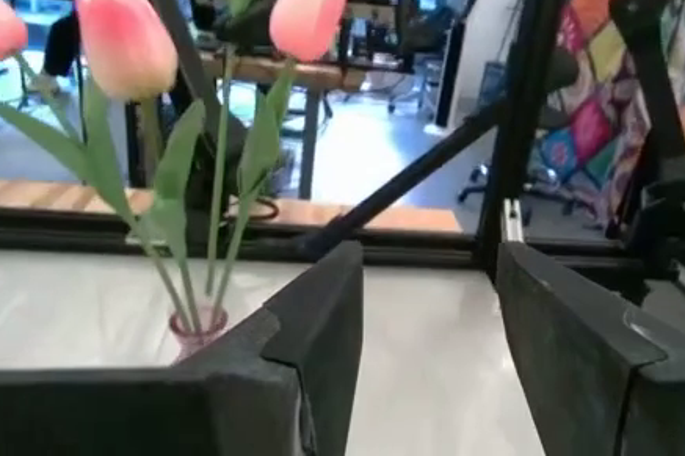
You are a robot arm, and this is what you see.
- how far forward must the claw go to be level with the long green leaf seen at <39, 132>
In mm, please. Reply in plain English.
- 165 millimetres from the fingertips.
- Does the long green leaf seen at <39, 132> appear on the left or right relative to the tool tip? Reply in plain English.
- That's left.
- For the gripper to line up with the pink vase, what vertical move in the gripper frame is needed, in mm? Reply in plain English.
- Shift 154 millimetres down to line up.
- How much left-right adjustment before the fingers are lined up with the pink vase, in mm? Reply in plain English.
- 138 millimetres left, more or less.
- Compute the depth of the pink vase in camera coordinates. In mm, please. Reply in plain English.
- About 329 millimetres from the camera.
